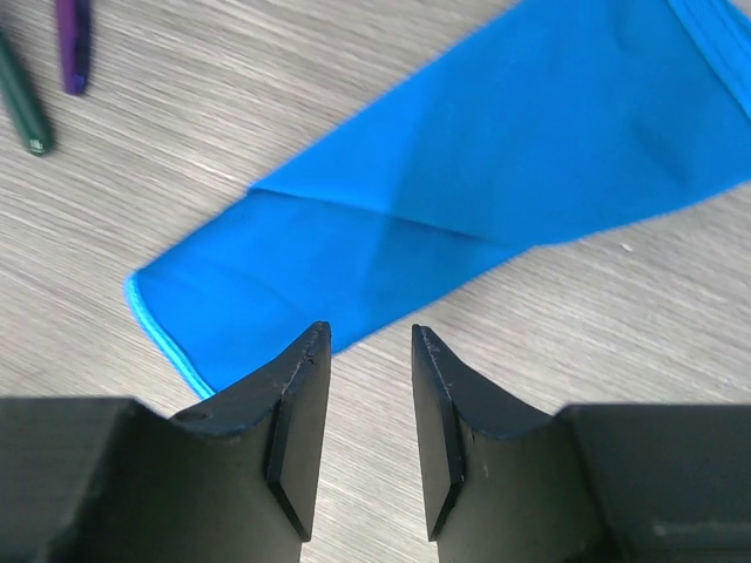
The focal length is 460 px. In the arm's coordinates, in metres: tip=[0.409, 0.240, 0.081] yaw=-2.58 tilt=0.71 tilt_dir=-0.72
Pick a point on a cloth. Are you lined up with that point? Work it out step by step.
Cloth: at (582, 117)
Going straight down, the gripper lands at: (396, 302)
Gap right in the picture ~ 0.065 m
Gap up in the picture ~ 0.071 m
Picture right, in the arm's axes = (cos(yaw), sin(yaw)) = (cos(-2.58), sin(-2.58)) = (-0.846, -0.533)
Picture up, in the arm's axes = (-sin(yaw), cos(yaw)) = (0.533, -0.846)
Move = gap right * picture right + gap up * picture up = 0.065 * (-0.846, -0.533) + 0.071 * (0.533, -0.846) = (-0.017, -0.095) m
Goal = tip + move = (0.409, 0.240) + (-0.017, -0.095) = (0.392, 0.145) m
Length of the move = sqrt((-0.017)**2 + (-0.095)**2) = 0.097 m
Lined up (within 0.02 m)? 0.097 >= 0.02, so no
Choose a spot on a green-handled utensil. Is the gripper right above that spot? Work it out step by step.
Green-handled utensil: at (29, 120)
Going straight down, the gripper lands at: (396, 302)
Gap right in the picture ~ -0.184 m
Gap up in the picture ~ 0.078 m
Picture right, in the arm's axes = (cos(yaw), sin(yaw)) = (cos(-2.58), sin(-2.58)) = (-0.846, -0.533)
Picture up, in the arm's axes = (-sin(yaw), cos(yaw)) = (0.533, -0.846)
Move = gap right * picture right + gap up * picture up = -0.184 * (-0.846, -0.533) + 0.078 * (0.533, -0.846) = (0.197, 0.032) m
Goal = tip + move = (0.409, 0.240) + (0.197, 0.032) = (0.606, 0.272) m
Length of the move = sqrt(0.197**2 + 0.032**2) = 0.200 m
Lined up (within 0.02 m)? 0.200 >= 0.02, so no
